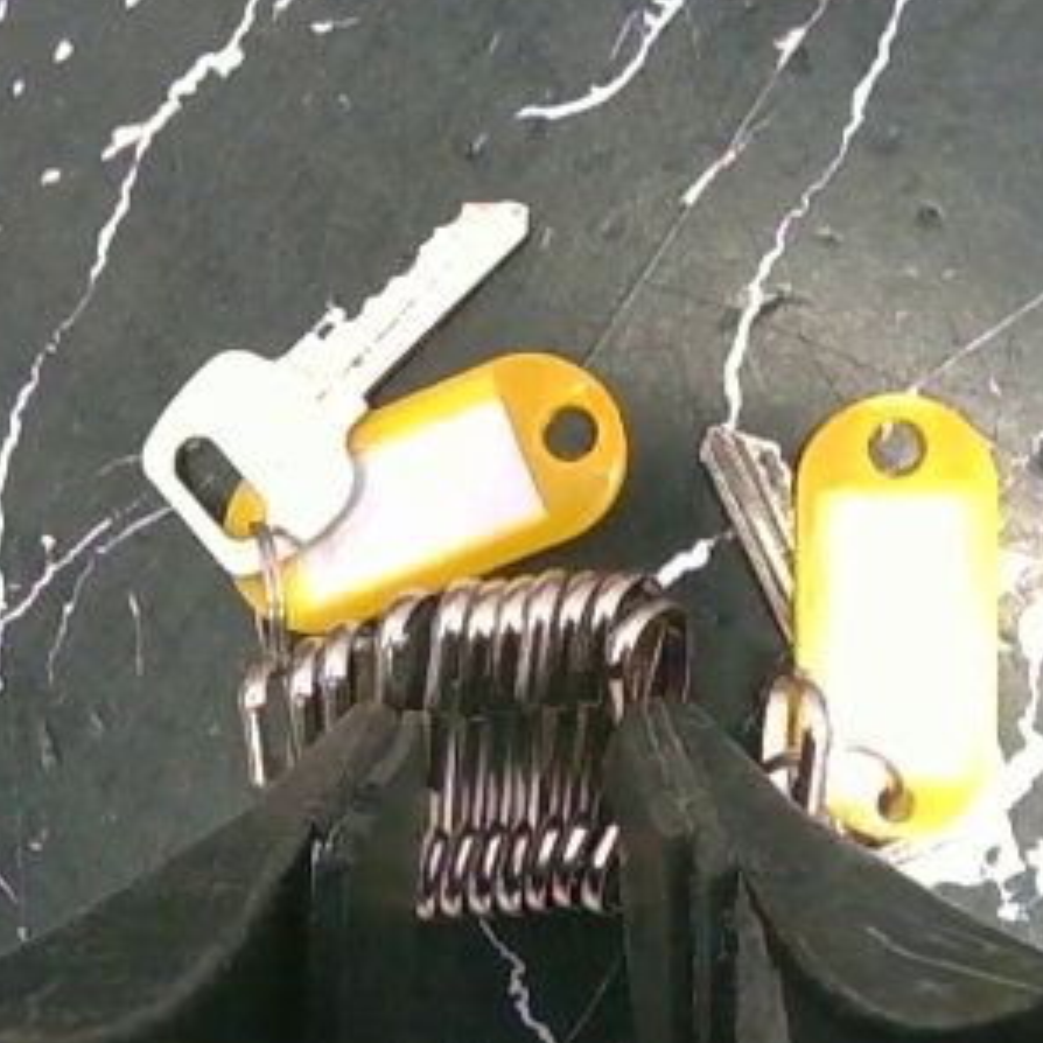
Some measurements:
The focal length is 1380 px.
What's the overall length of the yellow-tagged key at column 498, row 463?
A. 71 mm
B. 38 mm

B. 38 mm

